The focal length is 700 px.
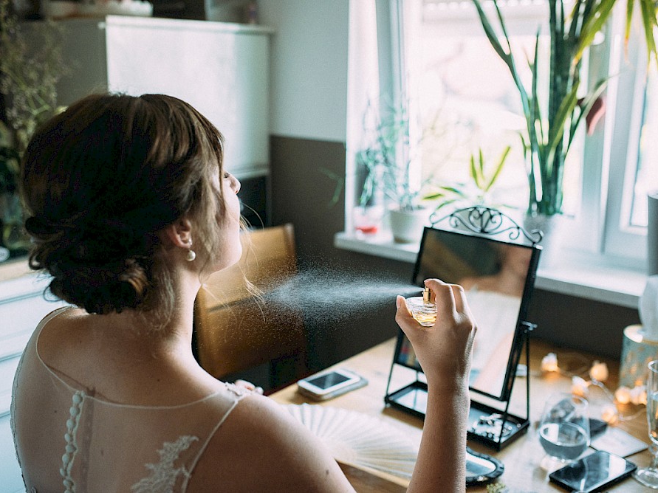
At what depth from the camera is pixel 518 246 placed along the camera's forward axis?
1687 millimetres

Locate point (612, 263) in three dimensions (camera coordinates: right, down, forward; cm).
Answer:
(95, 6, 237)

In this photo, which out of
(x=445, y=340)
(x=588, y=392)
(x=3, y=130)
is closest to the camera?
(x=445, y=340)

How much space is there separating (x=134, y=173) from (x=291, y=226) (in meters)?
1.69

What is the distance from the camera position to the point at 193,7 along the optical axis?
2.77 meters

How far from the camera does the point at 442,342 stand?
3.84 feet

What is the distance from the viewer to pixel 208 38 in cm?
257

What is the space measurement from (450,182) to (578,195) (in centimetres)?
49

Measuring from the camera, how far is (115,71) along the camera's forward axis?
7.62 feet

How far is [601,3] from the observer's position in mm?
1893

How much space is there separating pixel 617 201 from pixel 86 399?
1.85m

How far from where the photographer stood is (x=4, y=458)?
2313 mm

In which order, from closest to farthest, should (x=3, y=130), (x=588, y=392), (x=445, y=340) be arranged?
(x=445, y=340) → (x=588, y=392) → (x=3, y=130)

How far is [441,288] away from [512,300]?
56cm

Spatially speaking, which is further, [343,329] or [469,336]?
[343,329]

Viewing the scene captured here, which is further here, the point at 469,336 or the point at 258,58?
the point at 258,58

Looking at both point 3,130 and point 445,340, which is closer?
point 445,340

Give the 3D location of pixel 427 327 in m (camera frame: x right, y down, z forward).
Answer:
(0.17, 0.14, 1.23)

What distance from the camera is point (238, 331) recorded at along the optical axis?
95.4 inches

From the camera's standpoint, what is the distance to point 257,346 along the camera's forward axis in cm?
246

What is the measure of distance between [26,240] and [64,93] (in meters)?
0.57

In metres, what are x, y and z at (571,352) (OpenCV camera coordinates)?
(0.74, 0.32, 2.15)

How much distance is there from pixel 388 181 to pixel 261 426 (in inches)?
68.6
